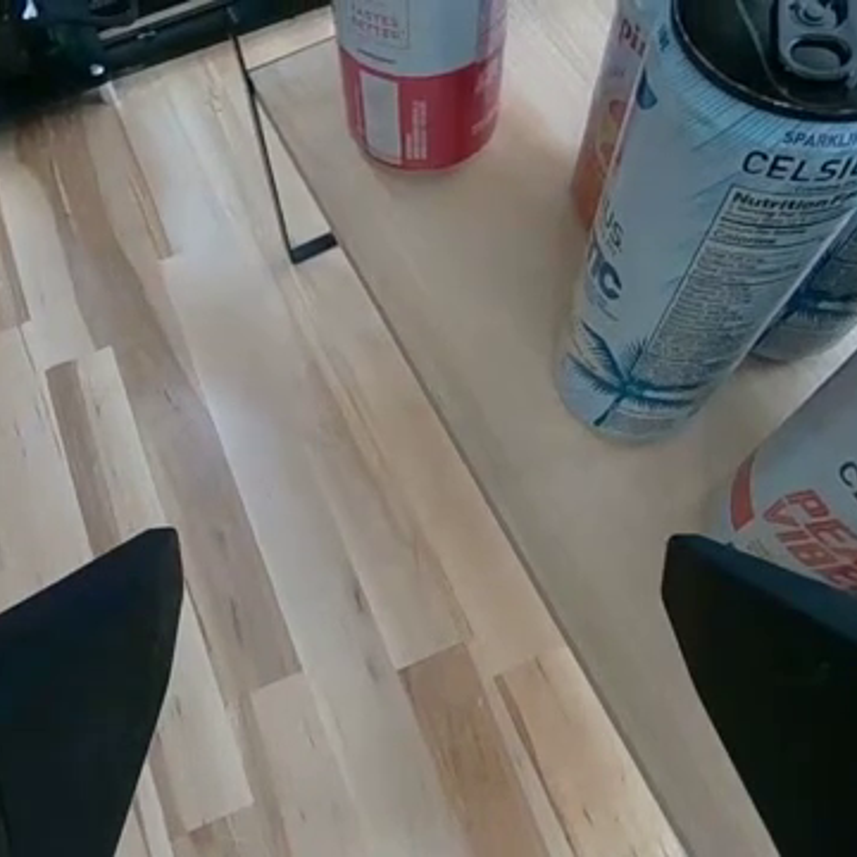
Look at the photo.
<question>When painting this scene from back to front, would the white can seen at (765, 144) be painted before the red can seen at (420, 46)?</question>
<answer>no</answer>
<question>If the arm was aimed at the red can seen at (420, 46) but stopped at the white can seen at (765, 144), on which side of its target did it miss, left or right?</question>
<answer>right</answer>
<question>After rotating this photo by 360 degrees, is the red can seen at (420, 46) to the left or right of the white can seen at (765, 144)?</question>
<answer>left</answer>
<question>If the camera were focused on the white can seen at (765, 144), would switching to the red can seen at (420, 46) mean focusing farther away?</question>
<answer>yes</answer>
